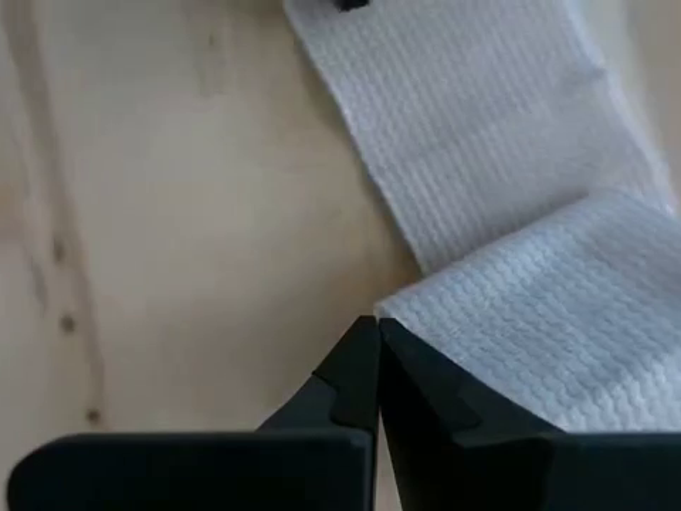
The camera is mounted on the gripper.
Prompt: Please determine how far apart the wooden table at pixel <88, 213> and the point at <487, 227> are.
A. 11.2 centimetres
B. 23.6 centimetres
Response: A

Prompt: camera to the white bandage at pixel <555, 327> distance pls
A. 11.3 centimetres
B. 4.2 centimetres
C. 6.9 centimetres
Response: A

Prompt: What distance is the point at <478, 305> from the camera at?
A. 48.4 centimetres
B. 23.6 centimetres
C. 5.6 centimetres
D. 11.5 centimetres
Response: D

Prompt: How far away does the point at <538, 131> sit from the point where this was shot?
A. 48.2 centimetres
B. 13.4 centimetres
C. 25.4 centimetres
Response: B

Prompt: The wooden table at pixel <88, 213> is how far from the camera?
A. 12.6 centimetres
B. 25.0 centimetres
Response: A

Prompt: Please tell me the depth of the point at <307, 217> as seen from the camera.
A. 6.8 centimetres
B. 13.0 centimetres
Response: B

